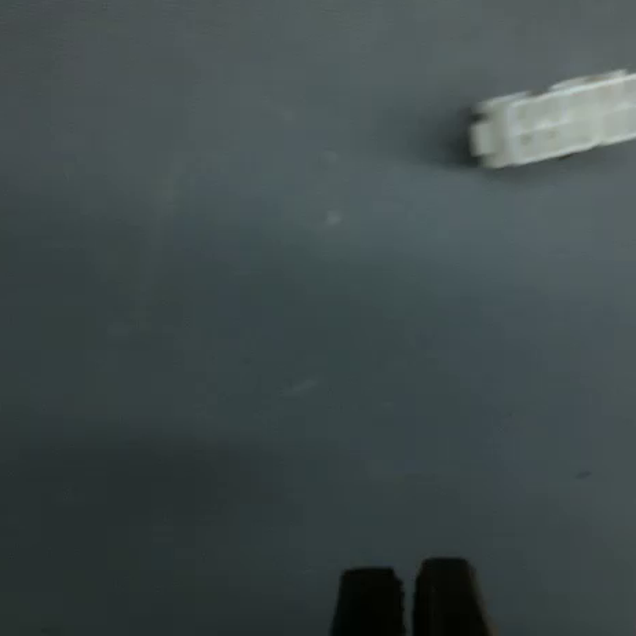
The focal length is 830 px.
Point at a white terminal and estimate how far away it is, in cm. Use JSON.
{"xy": [584, 113], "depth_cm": 13.3}
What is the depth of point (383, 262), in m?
0.16
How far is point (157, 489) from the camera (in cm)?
16.4
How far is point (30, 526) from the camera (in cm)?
16.4
